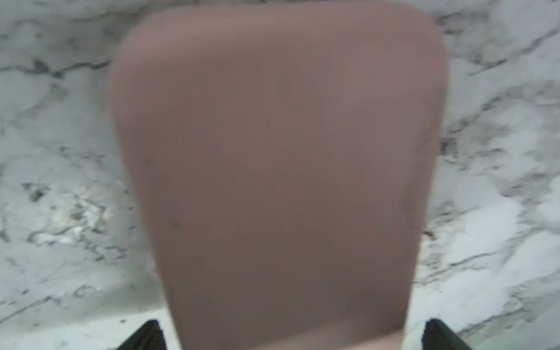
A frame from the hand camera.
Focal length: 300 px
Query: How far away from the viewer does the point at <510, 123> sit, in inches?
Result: Approximately 4.2 inches
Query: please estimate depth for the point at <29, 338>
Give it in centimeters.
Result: Approximately 10.2 centimeters
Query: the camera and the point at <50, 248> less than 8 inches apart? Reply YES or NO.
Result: YES
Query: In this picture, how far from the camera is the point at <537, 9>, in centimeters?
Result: Approximately 9.1 centimeters
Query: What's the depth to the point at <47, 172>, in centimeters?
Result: Approximately 8.2 centimeters
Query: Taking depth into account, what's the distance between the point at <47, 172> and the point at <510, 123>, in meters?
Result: Approximately 0.153 meters
